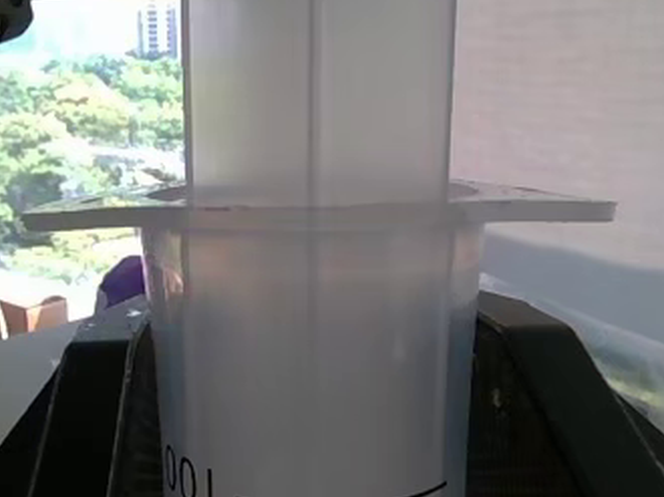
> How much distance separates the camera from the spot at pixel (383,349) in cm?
It's roughly 7.6 centimeters from the lens.
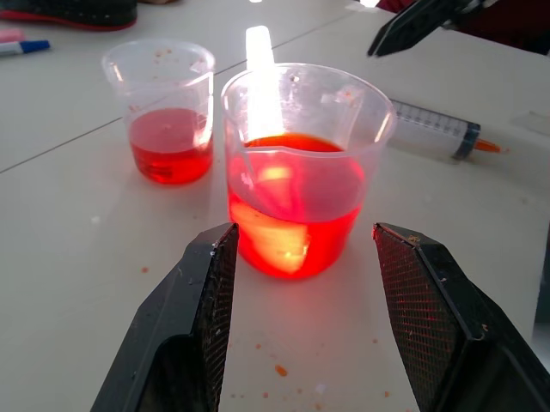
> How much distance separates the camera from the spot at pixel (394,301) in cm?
It's roughly 9.0 centimeters from the lens.
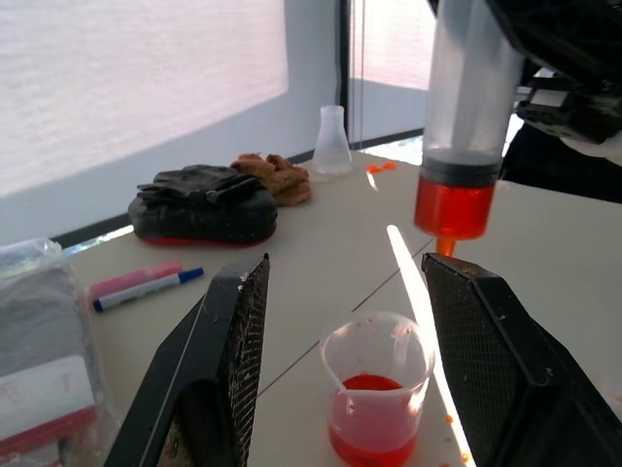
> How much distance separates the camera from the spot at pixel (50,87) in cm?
It's roughly 66.8 centimeters from the lens.
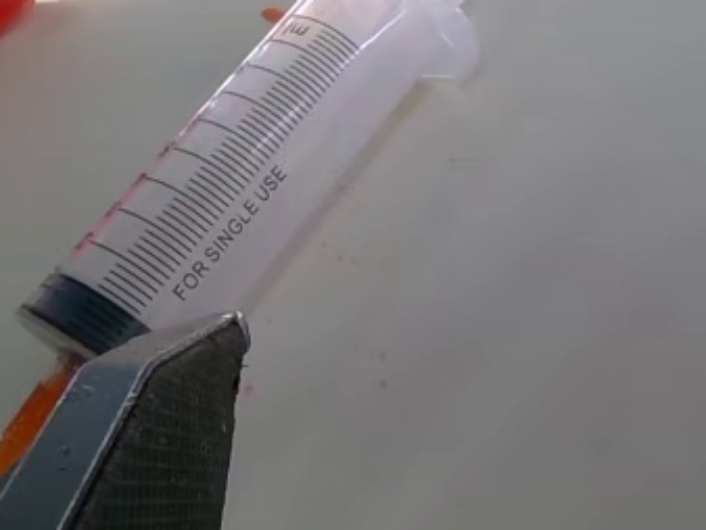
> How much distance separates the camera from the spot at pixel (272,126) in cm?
It's roughly 20.4 centimeters from the lens.
